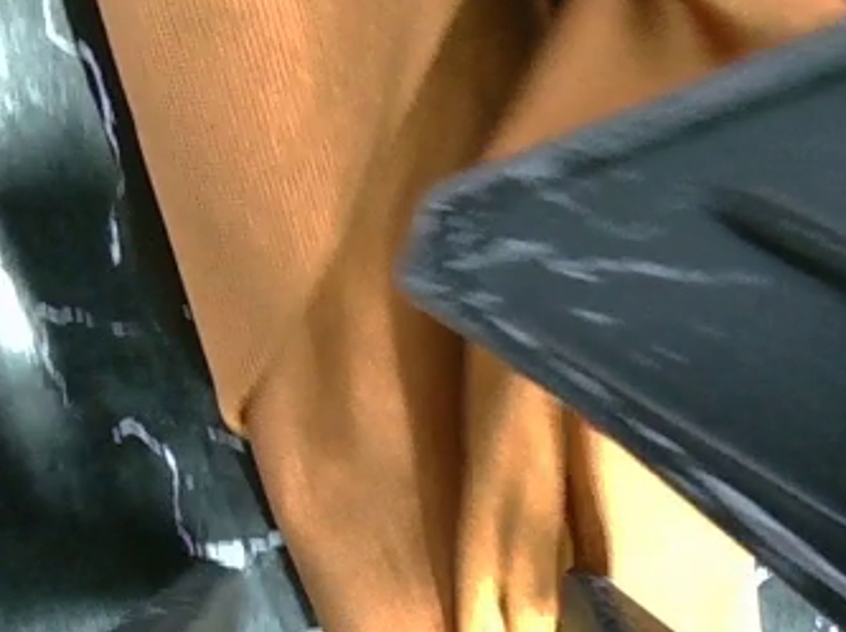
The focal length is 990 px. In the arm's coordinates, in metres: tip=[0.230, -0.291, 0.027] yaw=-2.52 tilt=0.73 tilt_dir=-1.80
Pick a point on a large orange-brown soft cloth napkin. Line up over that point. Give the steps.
Large orange-brown soft cloth napkin: pixel (346, 24)
Where the gripper would land: (388, 580)
Offset right in the image ≈ -0.010 m
Offset up in the image ≈ 0.079 m
Image right, in the arm's axes = (cos(yaw), sin(yaw)) = (cos(-2.52), sin(-2.52)) = (-0.813, -0.582)
Image up, in the arm's axes = (-sin(yaw), cos(yaw)) = (0.582, -0.813)
Move = offset right × image right + offset up × image up = -0.010 × (-0.813, -0.582) + 0.079 × (0.582, -0.813) = (0.054, -0.058) m
Goal = tip + move = (0.230, -0.291) + (0.054, -0.058) = (0.284, -0.349) m
Length of the move = √(0.054² + (-0.058)²) = 0.079 m
Lined up before the move (within 0.02 m)? 0.079 ≥ 0.02, so no
